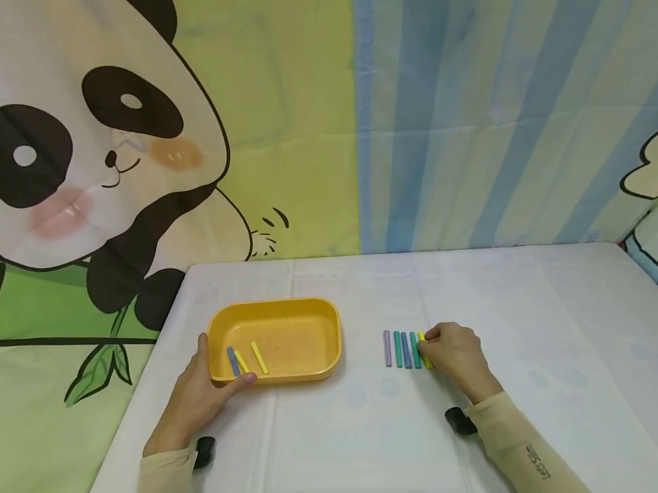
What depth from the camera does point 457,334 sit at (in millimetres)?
509

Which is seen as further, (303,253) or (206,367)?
(303,253)

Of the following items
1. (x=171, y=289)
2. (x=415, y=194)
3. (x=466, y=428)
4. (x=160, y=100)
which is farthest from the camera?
(x=171, y=289)

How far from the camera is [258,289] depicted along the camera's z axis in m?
0.733

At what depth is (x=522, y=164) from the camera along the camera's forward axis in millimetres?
580

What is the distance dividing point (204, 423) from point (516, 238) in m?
0.729

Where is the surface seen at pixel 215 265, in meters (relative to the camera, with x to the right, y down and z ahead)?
(-0.283, 0.053, 0.793)

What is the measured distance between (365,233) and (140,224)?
0.458 m

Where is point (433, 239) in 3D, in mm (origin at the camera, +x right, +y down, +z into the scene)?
(234, -18, 731)

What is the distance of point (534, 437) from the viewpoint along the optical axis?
0.391m

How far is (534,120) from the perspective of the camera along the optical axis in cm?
51.8

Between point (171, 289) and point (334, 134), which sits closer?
point (334, 134)

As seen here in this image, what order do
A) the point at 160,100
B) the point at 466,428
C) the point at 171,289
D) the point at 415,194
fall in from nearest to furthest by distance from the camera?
the point at 466,428
the point at 160,100
the point at 415,194
the point at 171,289

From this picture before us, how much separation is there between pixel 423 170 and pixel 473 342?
0.329m

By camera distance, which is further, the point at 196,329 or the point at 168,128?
the point at 196,329

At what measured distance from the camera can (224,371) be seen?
1.894ft

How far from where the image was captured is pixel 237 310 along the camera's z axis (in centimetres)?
64.4

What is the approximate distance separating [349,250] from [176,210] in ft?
1.301

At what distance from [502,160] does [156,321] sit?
0.753 meters

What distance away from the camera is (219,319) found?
0.618m

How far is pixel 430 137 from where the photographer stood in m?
0.526

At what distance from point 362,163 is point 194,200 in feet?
1.142

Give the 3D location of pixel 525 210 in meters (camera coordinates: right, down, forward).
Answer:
(0.401, -0.081, 0.668)
